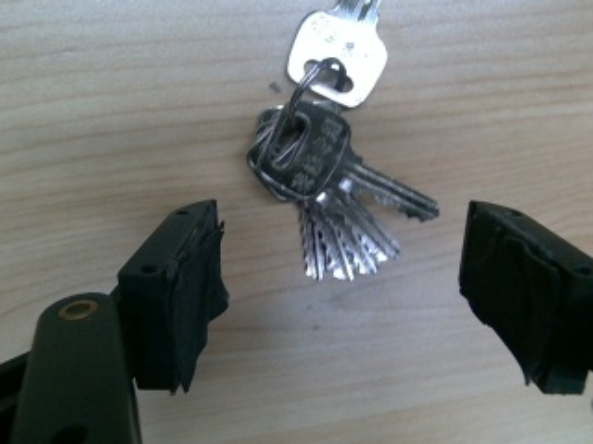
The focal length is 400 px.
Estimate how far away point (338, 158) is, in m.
0.11
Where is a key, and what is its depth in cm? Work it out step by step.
Position in the image: (336, 34)
Edge pixels: (303, 24), (384, 64)
Size in pixels = sqrt((384 - 303)^2 + (64 - 24)^2) = 90 px
Physical size: about 2.4 cm
Distance from the camera = focal length * physical size / size in pixels = 400 * 2.4 / 90 = 10.7 cm
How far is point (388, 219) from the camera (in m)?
0.12
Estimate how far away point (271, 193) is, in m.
0.11
